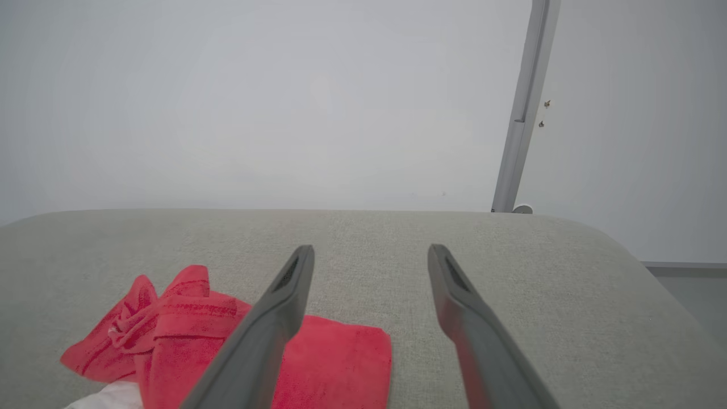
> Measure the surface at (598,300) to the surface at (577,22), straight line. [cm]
44 centimeters
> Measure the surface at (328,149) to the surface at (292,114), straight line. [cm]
10 centimeters
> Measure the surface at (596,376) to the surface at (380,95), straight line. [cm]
48 centimeters
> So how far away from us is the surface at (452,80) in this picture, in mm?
497 millimeters
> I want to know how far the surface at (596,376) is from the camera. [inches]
8 inches
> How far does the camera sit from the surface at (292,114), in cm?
55 centimeters
